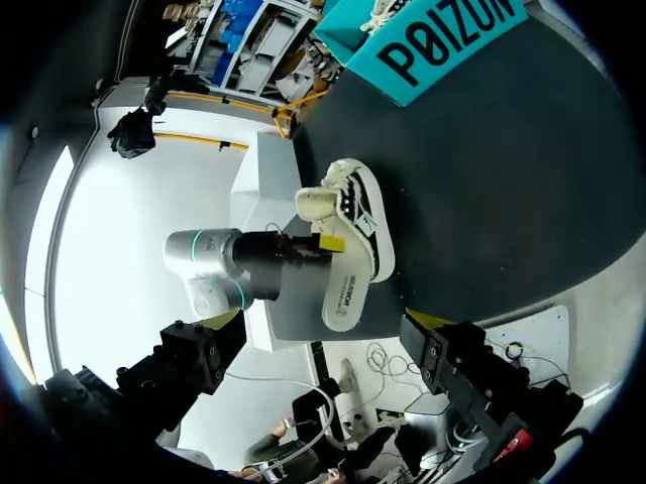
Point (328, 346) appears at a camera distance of 171 centimeters.
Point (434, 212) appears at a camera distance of 30 centimeters.
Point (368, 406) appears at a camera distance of 127 centimeters.
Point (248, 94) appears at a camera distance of 192 centimeters.
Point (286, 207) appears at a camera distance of 61 centimeters.
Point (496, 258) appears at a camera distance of 22 centimeters.
